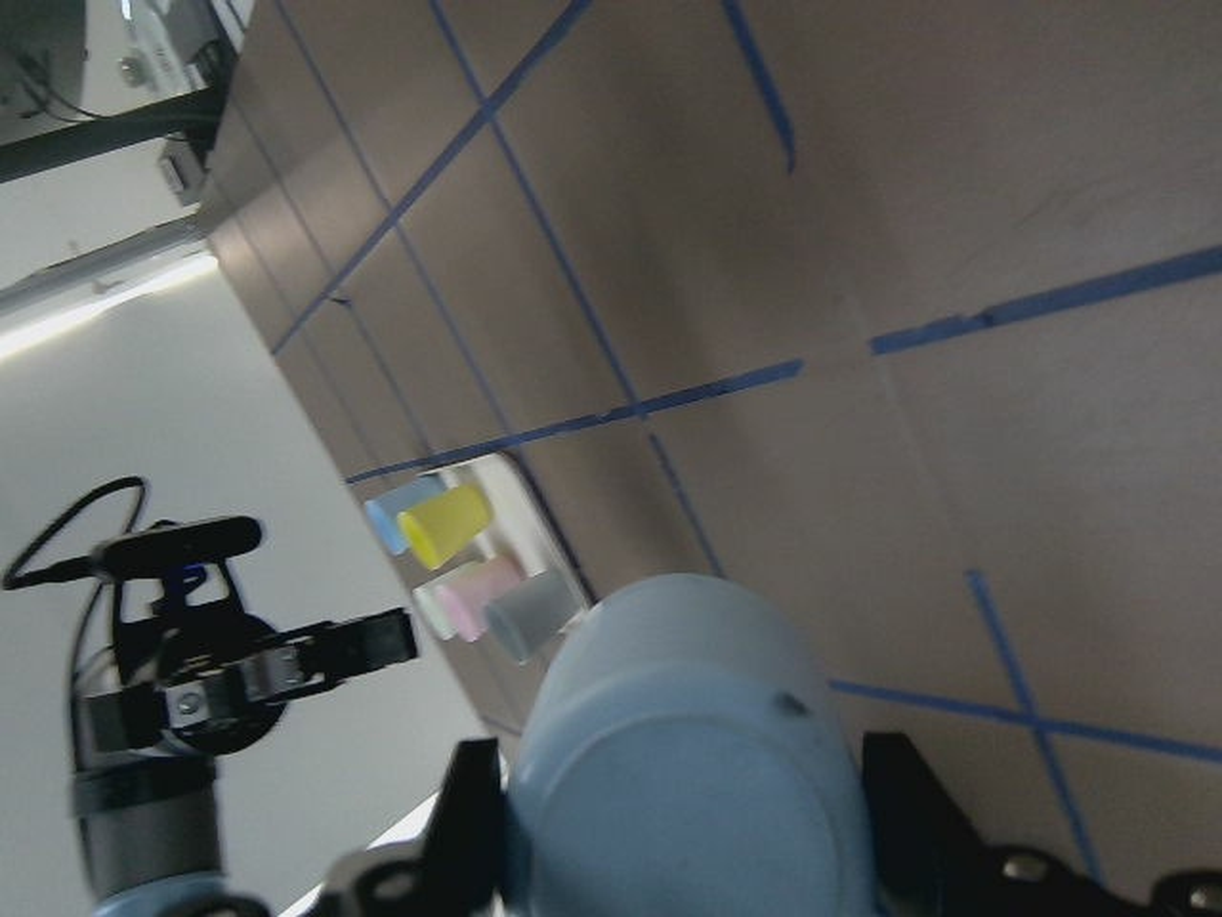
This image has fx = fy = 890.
(1) Edge to edge, how wide is the cup @ (527,616)? Measure in mm. Reply in plain English.
Solution: Side to side, the width of the cup @ (527,616) is about 63 millimetres.
(2) The cup @ (527,616), length end to end? Measure in mm. Reply in plain English.
Solution: At its longest, the cup @ (527,616) measures roughly 94 millimetres.
